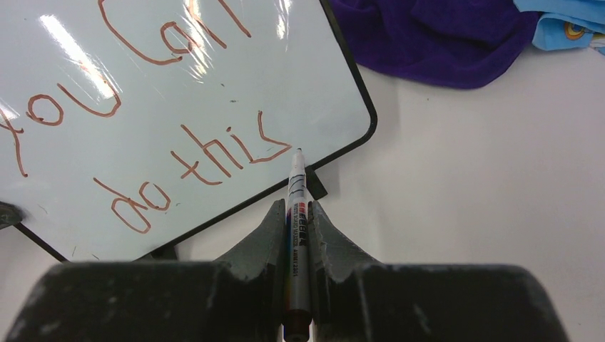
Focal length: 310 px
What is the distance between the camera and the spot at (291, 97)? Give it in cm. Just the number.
24.7
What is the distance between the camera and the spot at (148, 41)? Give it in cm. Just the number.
21.1
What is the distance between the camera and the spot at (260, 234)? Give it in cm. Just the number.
10.1
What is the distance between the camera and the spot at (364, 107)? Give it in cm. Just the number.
24.8
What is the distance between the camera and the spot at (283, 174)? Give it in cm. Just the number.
27.7
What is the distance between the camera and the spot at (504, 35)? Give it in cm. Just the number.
27.6
